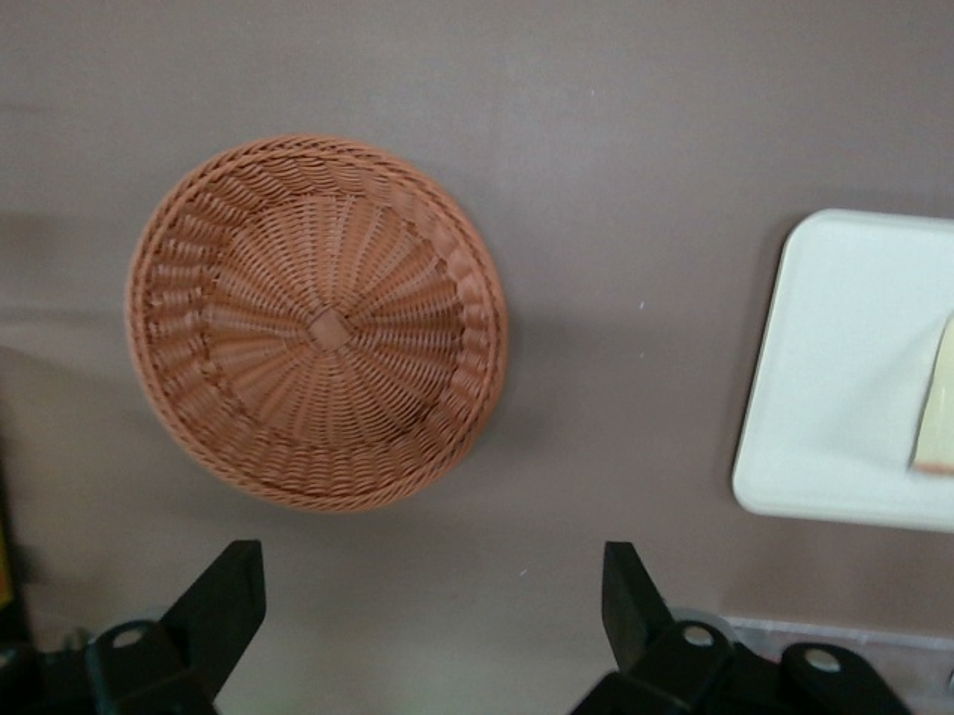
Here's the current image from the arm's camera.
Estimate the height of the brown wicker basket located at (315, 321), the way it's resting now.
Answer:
About 6.0 cm
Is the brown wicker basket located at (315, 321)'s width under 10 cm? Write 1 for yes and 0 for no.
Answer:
0
